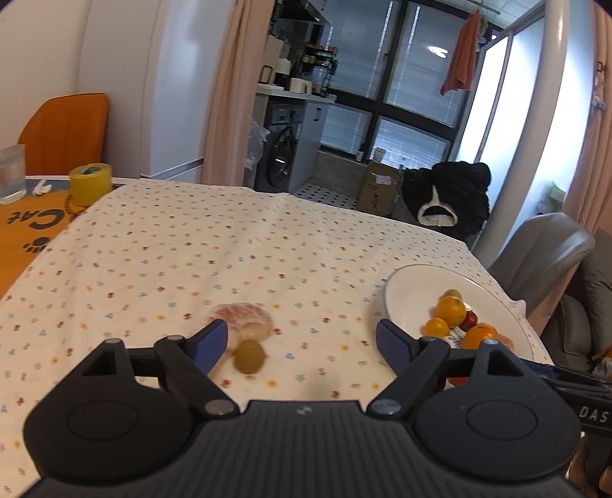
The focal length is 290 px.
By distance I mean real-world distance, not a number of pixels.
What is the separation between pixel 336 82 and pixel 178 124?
2.15m

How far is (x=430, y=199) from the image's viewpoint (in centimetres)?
113.6

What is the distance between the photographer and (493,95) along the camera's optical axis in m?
1.40

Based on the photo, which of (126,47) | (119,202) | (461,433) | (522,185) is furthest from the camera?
(522,185)

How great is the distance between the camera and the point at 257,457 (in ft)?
0.14

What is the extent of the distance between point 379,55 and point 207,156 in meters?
2.17

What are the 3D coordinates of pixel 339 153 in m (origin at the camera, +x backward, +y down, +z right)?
(-2.738, -1.042, 0.362)

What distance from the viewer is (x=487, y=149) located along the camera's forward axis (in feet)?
4.89

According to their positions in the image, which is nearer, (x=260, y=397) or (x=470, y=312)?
(x=260, y=397)

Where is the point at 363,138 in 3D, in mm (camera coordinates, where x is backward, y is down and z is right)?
(-2622, -1164, 591)

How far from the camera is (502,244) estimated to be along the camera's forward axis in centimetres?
110.3

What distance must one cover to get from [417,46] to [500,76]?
1.06 meters

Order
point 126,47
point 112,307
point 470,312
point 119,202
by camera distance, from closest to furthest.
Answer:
1. point 112,307
2. point 470,312
3. point 119,202
4. point 126,47

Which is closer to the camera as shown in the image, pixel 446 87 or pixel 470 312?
pixel 470 312

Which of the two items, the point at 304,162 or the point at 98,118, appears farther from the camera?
the point at 304,162

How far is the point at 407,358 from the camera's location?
0.341 ft

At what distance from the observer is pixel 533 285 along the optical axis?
816 mm

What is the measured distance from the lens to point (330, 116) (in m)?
2.62

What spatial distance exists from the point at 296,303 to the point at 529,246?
3.881ft

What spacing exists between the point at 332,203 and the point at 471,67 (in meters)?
1.68

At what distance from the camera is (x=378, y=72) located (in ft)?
7.42

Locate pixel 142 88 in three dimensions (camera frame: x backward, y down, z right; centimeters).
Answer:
(-69.4, -54.2, -51.9)

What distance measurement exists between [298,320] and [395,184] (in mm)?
2327
